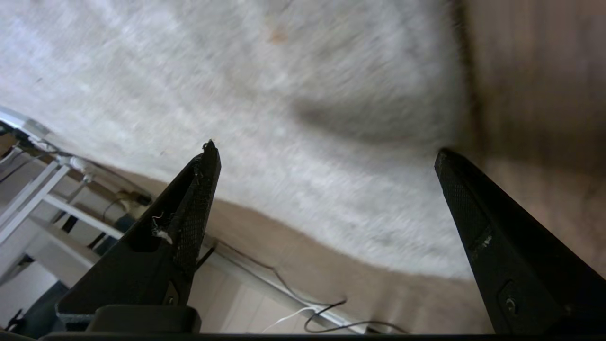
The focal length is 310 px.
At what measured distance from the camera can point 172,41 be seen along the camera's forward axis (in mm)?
178

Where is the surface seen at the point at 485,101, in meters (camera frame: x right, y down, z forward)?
(0.068, -0.027, 0.116)

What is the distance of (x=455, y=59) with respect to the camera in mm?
107

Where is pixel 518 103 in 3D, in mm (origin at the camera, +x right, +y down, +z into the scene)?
(76, -25, 110)

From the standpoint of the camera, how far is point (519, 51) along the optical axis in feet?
0.314

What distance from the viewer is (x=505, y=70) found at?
10.2 centimetres

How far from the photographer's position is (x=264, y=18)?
5.19 inches

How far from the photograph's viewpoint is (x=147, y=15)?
0.548 ft

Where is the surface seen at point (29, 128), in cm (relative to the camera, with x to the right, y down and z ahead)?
(-66.0, -11.0, 73.0)

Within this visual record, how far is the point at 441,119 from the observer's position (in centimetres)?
13.3

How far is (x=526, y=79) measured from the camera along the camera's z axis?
0.332 ft

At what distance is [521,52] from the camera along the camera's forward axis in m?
0.095
